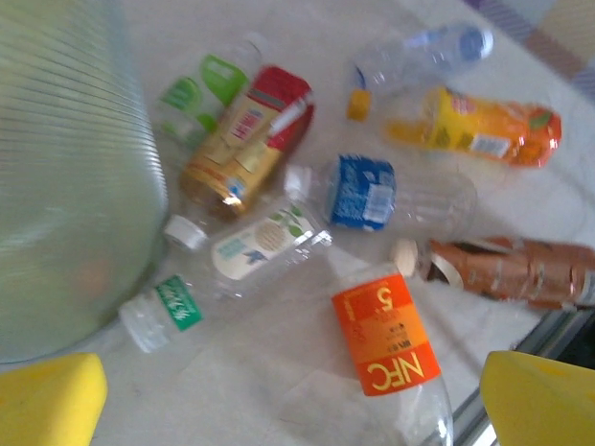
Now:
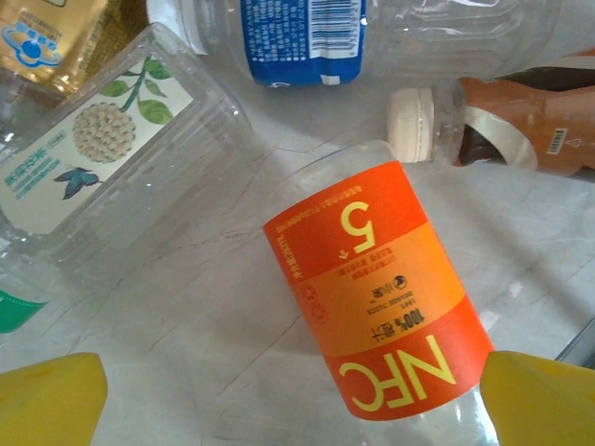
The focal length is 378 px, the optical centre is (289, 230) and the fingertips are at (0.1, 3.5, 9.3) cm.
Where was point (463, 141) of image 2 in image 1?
[430, 269]
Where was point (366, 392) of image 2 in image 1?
[381, 379]
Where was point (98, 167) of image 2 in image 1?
[266, 252]
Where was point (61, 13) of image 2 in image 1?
[250, 176]
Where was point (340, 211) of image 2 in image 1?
[377, 291]
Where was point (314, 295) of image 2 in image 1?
[360, 329]
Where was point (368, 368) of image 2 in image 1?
[384, 366]
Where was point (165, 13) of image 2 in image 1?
[295, 183]
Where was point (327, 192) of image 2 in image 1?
[372, 282]
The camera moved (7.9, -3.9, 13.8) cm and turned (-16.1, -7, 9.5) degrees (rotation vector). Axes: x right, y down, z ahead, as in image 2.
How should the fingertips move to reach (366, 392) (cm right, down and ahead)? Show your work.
Same point in image 1: (381, 379)
Lens distortion: small
Corrected for the turn = (381, 379) rotated by (16.1, 7, -9.5) degrees = (439, 249)
Disparity in y = 249 - 392 = -143 px
Pixels from centre = 249 - 230 = 19 px
Depth = (focal length * move down - pixels from centre * move ahead) / disparity = (378 * (-3.9) - 19 * 13.8) / (-143) = (-1474.2 - 262.2) / (-143) = -1736.4 / (-143) = 12.1 cm
Right of the camera = (x - centre x) * depth / focal length = (366 - 289) * 12.1 / 378 = 2.5 cm
Down from the camera = (y - centre y) * depth / focal length = (392 - 230) * 12.1 / 378 = 5.2 cm
From the fingertips = (right, down, depth) - fingertips = (2.5, 5.2, 12.1) - (0.1, 3.5, 9.3) = (2.4, 1.7, 2.8) cm
Between the fingers? no
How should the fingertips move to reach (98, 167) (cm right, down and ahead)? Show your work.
Same point in image 1: (266, 252)
Lens distortion: small
Corrected for the turn = (266, 252) rotated by (16.1, 7, -9.5) degrees = (307, 144)
Disparity in x = 307 - 98 = 209 px
Pixels from centre = 307 - 289 = 18 px
Depth = (focal length * move right - pixels from centre * move ahead) / disparity = (378 * 7.9 - 18 * 13.8) / 209 = (2986.2 - 248.4) / 209 = 2737.8 / 209 = 13.1 cm
Right of the camera = (x - centre x) * depth / focal length = (98 - 289) * 13.1 / 378 = -6.6 cm
Down from the camera = (y - centre y) * depth / focal length = (167 - 230) * 13.1 / 378 = -2.2 cm
From the fingertips = (right, down, depth) - fingertips = (-6.6, -2.2, 13.1) - (0.1, 3.5, 9.3) = (-6.7, -5.7, 3.8) cm
Between the fingers? no
